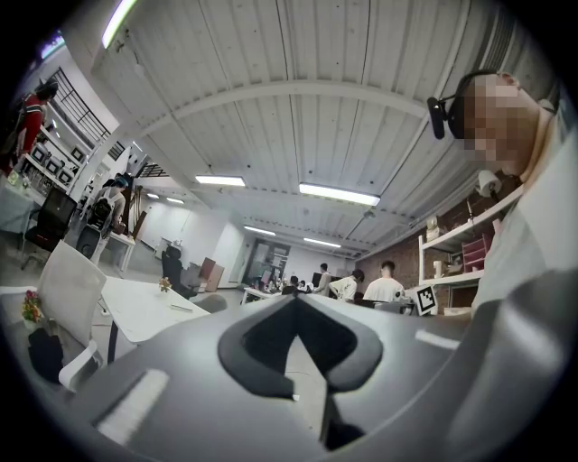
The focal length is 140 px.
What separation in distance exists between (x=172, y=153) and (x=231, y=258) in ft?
13.25

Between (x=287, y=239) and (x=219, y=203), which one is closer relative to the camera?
(x=219, y=203)

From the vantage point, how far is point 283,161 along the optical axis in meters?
2.21

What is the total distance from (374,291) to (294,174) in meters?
2.29

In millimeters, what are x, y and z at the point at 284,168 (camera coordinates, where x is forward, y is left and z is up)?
(2352, 131, 1109)

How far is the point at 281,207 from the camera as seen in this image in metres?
3.77

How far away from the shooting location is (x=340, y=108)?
1.19 metres

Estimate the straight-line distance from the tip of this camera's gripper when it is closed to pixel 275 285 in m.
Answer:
4.10

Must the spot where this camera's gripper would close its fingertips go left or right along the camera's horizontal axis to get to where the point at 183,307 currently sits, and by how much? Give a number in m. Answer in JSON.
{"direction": "left", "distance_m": 0.831}

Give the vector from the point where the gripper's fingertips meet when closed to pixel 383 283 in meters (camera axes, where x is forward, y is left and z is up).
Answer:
(1.444, -1.210, -0.680)

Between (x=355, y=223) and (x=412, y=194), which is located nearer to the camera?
(x=412, y=194)

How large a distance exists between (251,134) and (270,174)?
89.6 centimetres

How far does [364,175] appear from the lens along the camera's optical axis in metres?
1.98

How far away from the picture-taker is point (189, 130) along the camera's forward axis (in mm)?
1809

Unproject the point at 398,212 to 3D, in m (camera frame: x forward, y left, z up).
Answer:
(2.528, -2.327, 0.364)

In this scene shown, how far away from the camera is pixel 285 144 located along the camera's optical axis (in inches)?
73.65

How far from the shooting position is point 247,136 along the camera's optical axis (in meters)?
1.85

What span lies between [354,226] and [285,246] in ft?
9.08

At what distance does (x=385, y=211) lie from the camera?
266.0 cm

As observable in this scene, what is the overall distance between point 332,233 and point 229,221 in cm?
365.3

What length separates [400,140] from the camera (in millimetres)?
1244

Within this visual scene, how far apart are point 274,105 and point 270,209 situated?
2985mm

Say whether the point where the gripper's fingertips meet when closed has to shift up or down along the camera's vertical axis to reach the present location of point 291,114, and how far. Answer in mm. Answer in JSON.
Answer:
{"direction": "up", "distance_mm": 1488}

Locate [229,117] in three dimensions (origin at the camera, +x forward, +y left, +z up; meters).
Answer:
(1.559, 0.909, 1.631)

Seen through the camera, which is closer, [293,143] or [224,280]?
[293,143]

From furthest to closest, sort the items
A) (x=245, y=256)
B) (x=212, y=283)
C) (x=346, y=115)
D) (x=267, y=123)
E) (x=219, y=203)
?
1. (x=245, y=256)
2. (x=219, y=203)
3. (x=212, y=283)
4. (x=267, y=123)
5. (x=346, y=115)

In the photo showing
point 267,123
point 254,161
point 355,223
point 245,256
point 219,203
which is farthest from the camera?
point 245,256
